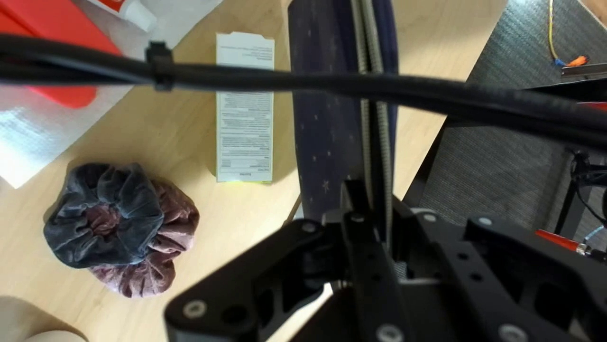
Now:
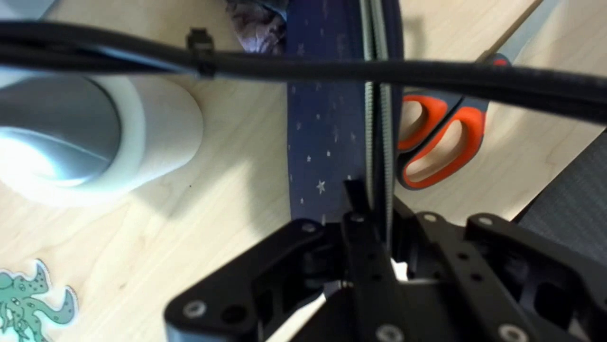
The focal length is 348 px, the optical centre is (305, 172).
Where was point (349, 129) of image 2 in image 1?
moved
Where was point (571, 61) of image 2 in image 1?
hidden
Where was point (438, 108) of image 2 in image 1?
hidden
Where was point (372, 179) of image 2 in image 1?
moved
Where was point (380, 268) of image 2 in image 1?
on the gripper
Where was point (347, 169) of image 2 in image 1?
moved
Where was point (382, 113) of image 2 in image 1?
moved
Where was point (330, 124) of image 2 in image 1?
moved
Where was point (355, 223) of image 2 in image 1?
on the gripper
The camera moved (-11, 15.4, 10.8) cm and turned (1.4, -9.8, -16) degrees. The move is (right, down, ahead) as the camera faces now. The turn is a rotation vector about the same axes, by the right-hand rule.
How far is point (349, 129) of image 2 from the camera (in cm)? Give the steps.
Match in image 1: it moved, so can't triangulate
Estimated depth ~ 15.2 cm
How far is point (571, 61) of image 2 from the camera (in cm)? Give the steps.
Match in image 1: hidden, so can't triangulate
Estimated depth ~ 27.2 cm
